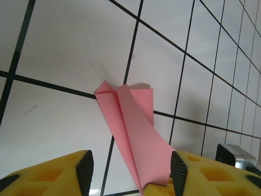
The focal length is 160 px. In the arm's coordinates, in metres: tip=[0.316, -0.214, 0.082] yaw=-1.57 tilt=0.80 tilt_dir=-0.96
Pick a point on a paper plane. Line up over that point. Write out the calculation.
Paper plane: pixel (130, 122)
Where the gripper would land: (80, 133)
Gap right in the image ≈ 0.052 m
Gap up in the image ≈ 0.006 m
Image right, in the arm's axes = (cos(yaw), sin(yaw)) = (cos(-1.57), sin(-1.57)) = (0.001, -1.000)
Image up, in the arm's axes = (-sin(yaw), cos(yaw)) = (1.000, 0.001)
Move = gap right × image right + gap up × image up = 0.052 × (0.001, -1.000) + 0.006 × (1.000, 0.001) = (0.006, -0.052) m
New position = tip + move = (0.316, -0.214) + (0.006, -0.052) = (0.322, -0.266) m
Length of the move = √(0.006² + (-0.052)²) = 0.052 m
Already lined up (within 0.02 m)? 0.052 ≥ 0.02, so no
